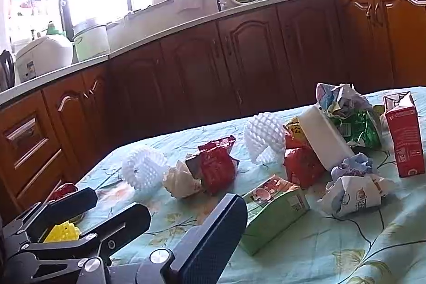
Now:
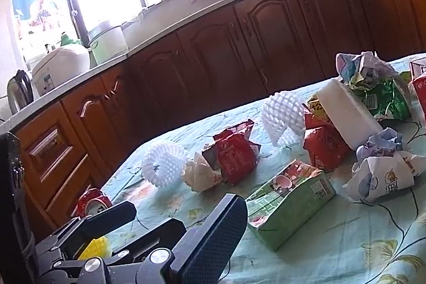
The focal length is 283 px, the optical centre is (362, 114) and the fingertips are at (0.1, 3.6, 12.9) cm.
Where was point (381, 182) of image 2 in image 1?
[352, 199]
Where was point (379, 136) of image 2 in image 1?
[352, 159]
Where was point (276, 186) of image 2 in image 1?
[255, 197]
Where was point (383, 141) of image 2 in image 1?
[355, 163]
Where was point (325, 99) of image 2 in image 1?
[305, 123]
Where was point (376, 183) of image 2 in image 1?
[348, 199]
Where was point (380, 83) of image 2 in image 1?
[354, 113]
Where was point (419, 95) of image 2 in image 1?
[390, 126]
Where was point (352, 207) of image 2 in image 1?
[324, 220]
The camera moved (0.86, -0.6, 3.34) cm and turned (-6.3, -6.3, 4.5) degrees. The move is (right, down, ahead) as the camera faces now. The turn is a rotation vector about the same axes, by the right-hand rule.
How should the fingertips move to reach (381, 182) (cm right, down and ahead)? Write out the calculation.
In image 1: (352, 199)
Lens distortion: small
With the camera's turn undone = (352, 199) rotated by (6.3, 6.3, -4.5) degrees = (388, 166)
Shift in y = 166 − 182 = -16 px
Pixels from centre = 166 − 114 = 52 px
Depth = (focal length × move down − pixels from centre × move ahead) ÷ shift = (283 × (-0.6) − 52 × 3.34) ÷ (-16) = (-169.8 − 173.68) ÷ (-16) = -343.48 ÷ (-16) = 21.5 cm
Right of the camera = (x − centre x) × depth ÷ focal length = (381 − 362) × 21.5 ÷ 283 = 1.4 cm
Down from the camera = (y − centre y) × depth ÷ focal length = (182 − 114) × 21.5 ÷ 283 = 5.2 cm
Offset = (right, down, depth) − fingertips = (1.4, 5.2, 21.5) − (0.1, 3.6, 12.9) = (1.3, 1.6, 8.6) cm
Is that point where the fingertips would close? no
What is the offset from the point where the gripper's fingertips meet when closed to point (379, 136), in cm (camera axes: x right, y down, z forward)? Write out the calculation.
In image 1: (352, 159)
Lens distortion: small
With the camera's turn undone = (352, 159) rotated by (6.3, 6.3, -4.5) degrees = (385, 127)
Shift in y = 127 − 136 = -9 px, too small to triangulate
Depth by eye ≈ 24.5 cm
Right of the camera = (x − centre x) × depth ÷ focal length = (379 − 362) × 24.5 ÷ 283 = 1.5 cm
Down from the camera = (y − centre y) × depth ÷ focal length = (136 − 114) × 24.5 ÷ 283 = 1.9 cm
Offset = (right, down, depth) − fingertips = (1.5, 1.9, 24.5) − (0.1, 3.6, 12.9) = (1.4, -1.7, 11.6) cm
Is that point where the fingertips would close? no
